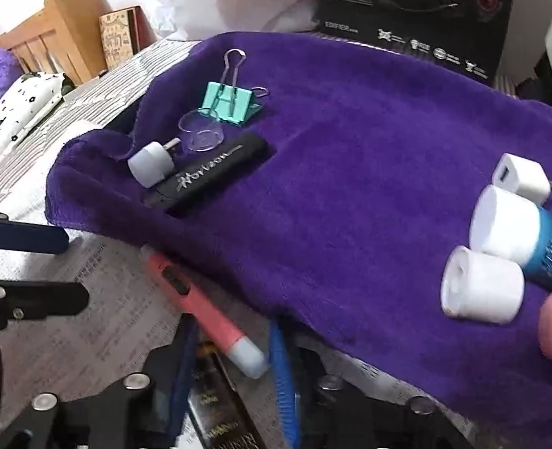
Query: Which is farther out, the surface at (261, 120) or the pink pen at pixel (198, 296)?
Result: the surface at (261, 120)
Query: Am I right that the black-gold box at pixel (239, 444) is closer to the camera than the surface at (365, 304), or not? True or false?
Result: true
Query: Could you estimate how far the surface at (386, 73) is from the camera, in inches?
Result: 8.3 in
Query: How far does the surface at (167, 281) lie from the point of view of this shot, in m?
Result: 0.131 m
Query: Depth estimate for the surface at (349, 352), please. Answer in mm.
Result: 110 mm
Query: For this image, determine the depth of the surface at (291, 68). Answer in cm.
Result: 23.9 cm
